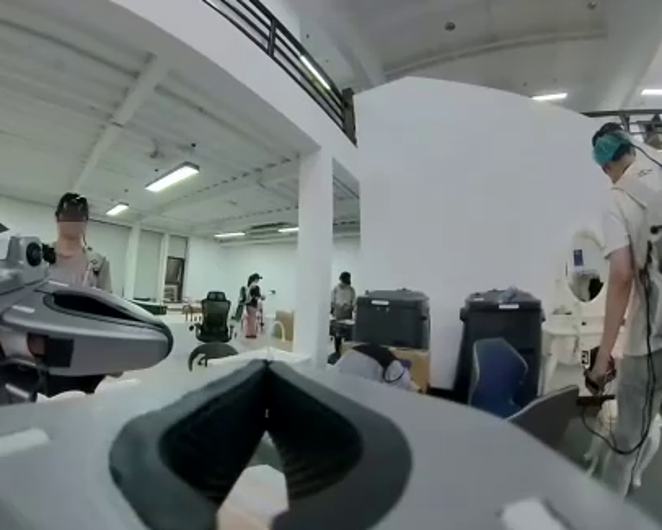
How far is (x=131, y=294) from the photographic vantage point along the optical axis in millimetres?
3936

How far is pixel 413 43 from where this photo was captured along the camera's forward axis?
15.633 feet

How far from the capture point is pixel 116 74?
1.079 m

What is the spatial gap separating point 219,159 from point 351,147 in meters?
1.759

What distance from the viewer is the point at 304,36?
364.9 centimetres

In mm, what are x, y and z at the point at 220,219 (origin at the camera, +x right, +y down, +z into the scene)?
(-2418, -1010, 5001)

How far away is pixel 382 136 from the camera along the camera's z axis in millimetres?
3183

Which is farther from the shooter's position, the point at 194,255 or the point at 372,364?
the point at 194,255

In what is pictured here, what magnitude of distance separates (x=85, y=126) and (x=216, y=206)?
2980 mm

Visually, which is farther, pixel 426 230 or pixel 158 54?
pixel 426 230

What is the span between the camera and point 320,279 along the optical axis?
2241 millimetres

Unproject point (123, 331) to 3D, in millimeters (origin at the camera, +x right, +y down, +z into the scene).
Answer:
(-113, 41, 104)

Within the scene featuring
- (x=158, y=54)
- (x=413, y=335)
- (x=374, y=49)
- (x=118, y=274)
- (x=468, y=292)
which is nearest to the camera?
(x=158, y=54)

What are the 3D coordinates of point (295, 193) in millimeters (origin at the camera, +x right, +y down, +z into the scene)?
(-601, -1293, 4280)

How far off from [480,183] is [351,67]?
12.948 ft

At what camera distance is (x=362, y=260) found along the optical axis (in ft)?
10.219

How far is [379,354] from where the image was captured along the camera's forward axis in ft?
5.008

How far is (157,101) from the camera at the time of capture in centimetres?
152.2

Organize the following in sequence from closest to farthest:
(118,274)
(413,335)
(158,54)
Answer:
(158,54)
(413,335)
(118,274)

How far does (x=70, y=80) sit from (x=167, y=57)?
104.3 cm

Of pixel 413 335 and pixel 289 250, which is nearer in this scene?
pixel 413 335

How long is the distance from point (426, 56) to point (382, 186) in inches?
201.52

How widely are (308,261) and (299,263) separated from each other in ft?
0.348
